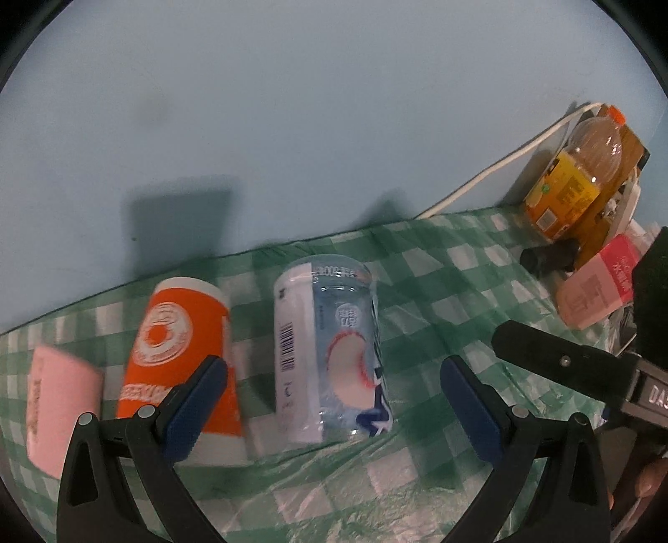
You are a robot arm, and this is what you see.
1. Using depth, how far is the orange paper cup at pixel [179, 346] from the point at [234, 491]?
Roughly 11.6 centimeters.
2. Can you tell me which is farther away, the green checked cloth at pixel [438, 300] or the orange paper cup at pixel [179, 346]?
The green checked cloth sits farther back.
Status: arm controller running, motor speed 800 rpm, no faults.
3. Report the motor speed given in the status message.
The motor speed is 800 rpm.
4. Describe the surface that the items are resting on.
The items are on a green and white checked covering that looks like a plastic tablecloth.
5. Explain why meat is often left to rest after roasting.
Resting lets the juices settle back through the meat, so less is lost when it is carved.
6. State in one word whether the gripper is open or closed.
Open
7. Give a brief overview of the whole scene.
A clear container with a colourful label stands on a green checked covering, with an orange and white item and a pink item to its left. On the right are a bottle with an orange cap and a yellow label, a pink and red item and a white cable running along a pale blue wall. Dark gripper fingers with blue pads reach in from the bottom and right edges.
